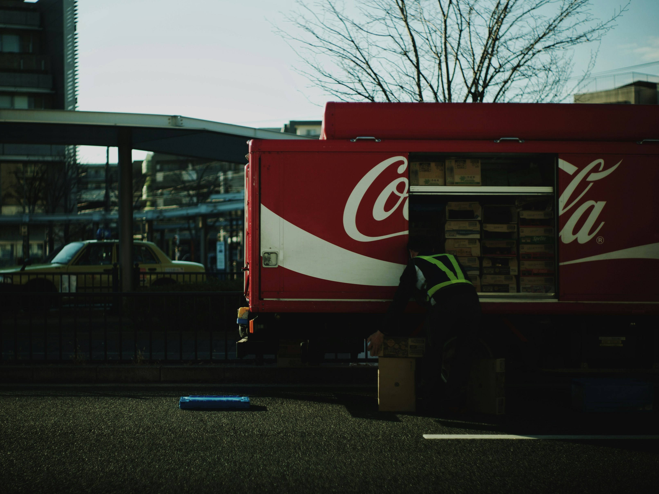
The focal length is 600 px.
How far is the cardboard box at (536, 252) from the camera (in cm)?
677.3
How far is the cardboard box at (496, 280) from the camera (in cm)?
682.4
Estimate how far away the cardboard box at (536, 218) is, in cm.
680.9
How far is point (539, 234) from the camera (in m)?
6.797
